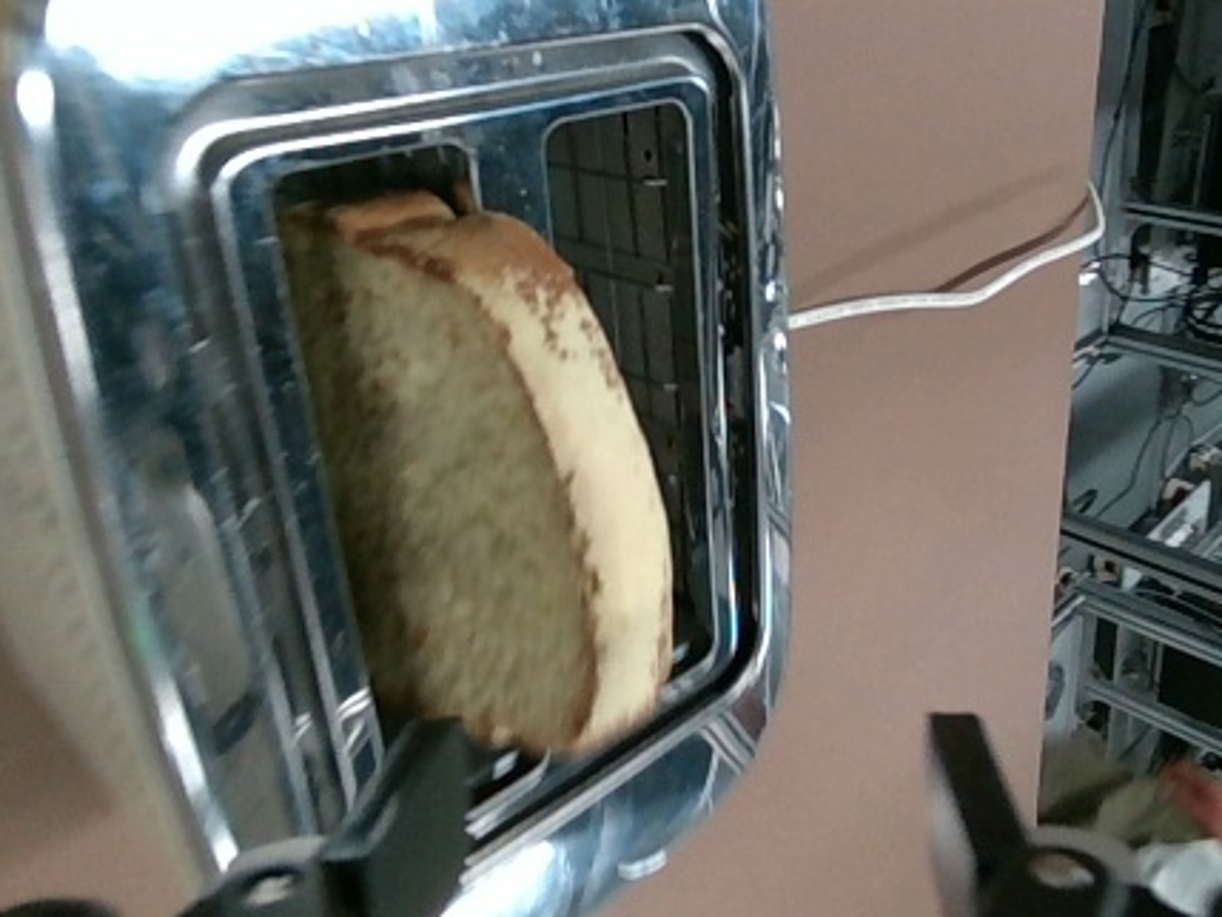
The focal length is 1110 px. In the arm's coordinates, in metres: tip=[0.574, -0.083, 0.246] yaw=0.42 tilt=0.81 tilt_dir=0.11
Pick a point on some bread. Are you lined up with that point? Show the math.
Bread: at (485, 474)
Spot straight below the gripper: (571, 671)
Offset right in the image ≈ -0.002 m
Offset up in the image ≈ 0.032 m
Image right, in the arm's axes = (cos(yaw), sin(yaw)) = (cos(0.42), sin(0.42)) = (0.913, 0.408)
Image up, in the arm's axes = (-sin(yaw), cos(yaw)) = (-0.408, 0.913)
Move = offset right × image right + offset up × image up = -0.002 × (0.913, 0.408) + 0.032 × (-0.408, 0.913) = (-0.015, 0.028) m
Target = tip + move = (0.574, -0.083) + (-0.015, 0.028) = (0.559, -0.055) m
Length of the move = √((-0.015)² + 0.028²) = 0.032 m
Lined up (within 0.02 m)? 0.032 ≥ 0.02, so no
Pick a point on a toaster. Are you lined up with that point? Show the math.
Toaster: at (123, 41)
Spot straight below the gripper: (571, 671)
Offset right in the image ≈ -0.039 m
Offset up in the image ≈ 0.103 m
Image right, in the arm's axes = (cos(yaw), sin(yaw)) = (cos(0.42), sin(0.42)) = (0.913, 0.408)
Image up, in the arm's axes = (-sin(yaw), cos(yaw)) = (-0.408, 0.913)
Move = offset right × image right + offset up × image up = -0.039 × (0.913, 0.408) + 0.103 × (-0.408, 0.913) = (-0.078, 0.078) m
Target = tip + move = (0.574, -0.083) + (-0.078, 0.078) = (0.496, -0.005) m
Length of the move = √((-0.078)² + 0.078²) = 0.110 m
Lined up (within 0.02 m)? 0.110 ≥ 0.02, so no
